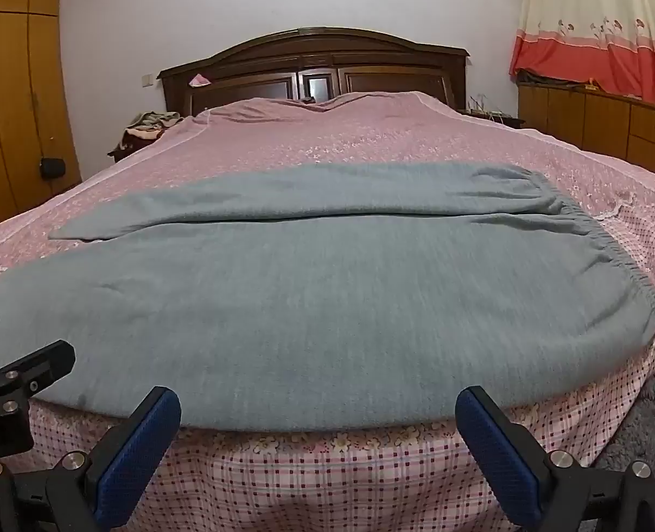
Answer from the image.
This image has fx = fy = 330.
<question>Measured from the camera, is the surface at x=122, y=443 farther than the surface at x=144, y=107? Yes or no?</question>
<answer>no</answer>
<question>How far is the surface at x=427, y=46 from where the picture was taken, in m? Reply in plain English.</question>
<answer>The camera sees the surface at x=427, y=46 at a depth of 2.10m.</answer>
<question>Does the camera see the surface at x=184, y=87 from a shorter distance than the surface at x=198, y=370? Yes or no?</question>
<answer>no</answer>
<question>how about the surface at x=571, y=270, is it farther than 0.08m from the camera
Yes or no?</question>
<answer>yes</answer>
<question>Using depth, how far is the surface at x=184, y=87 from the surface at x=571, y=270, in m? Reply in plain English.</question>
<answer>From the surface at x=184, y=87 to the surface at x=571, y=270 it is 2.71m.</answer>
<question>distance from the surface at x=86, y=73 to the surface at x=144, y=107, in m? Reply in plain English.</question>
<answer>Going straight from the surface at x=86, y=73 to the surface at x=144, y=107 covers 0.78m.</answer>
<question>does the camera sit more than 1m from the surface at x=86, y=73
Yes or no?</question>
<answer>yes</answer>
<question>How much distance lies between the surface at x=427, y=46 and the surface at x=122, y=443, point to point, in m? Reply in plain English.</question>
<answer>The straight-line distance between the surface at x=427, y=46 and the surface at x=122, y=443 is 2.81m.</answer>
